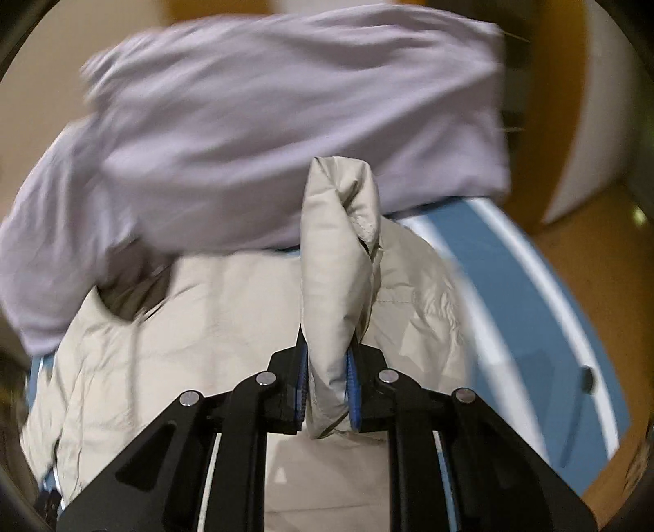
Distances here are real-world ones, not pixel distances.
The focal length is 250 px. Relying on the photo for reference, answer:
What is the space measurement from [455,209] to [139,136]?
0.474 metres

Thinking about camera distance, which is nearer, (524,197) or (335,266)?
(335,266)

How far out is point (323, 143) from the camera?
11.00 inches

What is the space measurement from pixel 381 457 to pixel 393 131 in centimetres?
35.9

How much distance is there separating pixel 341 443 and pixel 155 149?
0.390 metres

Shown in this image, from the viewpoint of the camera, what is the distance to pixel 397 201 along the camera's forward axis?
1.100ft

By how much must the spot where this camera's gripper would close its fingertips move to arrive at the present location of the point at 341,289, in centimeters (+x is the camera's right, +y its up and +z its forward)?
(0.4, 2.7, -2.6)

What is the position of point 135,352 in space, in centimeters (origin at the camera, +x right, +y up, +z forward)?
(-25.4, -11.4, 24.4)

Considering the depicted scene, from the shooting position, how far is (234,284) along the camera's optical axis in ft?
0.988

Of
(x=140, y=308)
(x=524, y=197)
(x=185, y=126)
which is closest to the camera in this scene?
(x=185, y=126)

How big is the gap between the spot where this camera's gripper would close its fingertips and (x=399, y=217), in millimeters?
272

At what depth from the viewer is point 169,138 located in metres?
0.234

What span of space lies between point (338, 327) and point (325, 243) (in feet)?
0.117

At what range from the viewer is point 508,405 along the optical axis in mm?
170

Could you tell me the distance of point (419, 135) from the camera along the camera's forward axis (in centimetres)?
29.6

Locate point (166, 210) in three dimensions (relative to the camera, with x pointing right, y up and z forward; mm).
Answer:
(-215, 72, 278)

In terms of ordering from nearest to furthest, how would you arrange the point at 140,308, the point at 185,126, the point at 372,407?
the point at 372,407
the point at 185,126
the point at 140,308

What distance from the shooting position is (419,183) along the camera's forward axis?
0.331 m

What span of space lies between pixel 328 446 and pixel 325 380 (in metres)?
0.141

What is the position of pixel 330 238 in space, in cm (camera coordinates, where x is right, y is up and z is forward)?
(0.0, 1.2, 10.7)

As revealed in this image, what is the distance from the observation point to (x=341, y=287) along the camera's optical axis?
10.3cm

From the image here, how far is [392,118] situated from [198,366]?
1.247ft

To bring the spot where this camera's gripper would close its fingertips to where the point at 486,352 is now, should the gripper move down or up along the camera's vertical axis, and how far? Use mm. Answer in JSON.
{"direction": "down", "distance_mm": 53}

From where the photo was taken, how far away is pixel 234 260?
1.037 ft

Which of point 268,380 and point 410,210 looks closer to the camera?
point 268,380

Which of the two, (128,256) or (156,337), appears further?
(128,256)

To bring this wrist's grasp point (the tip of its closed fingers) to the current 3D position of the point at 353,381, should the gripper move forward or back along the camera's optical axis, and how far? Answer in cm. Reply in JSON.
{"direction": "back", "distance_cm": 4.7}
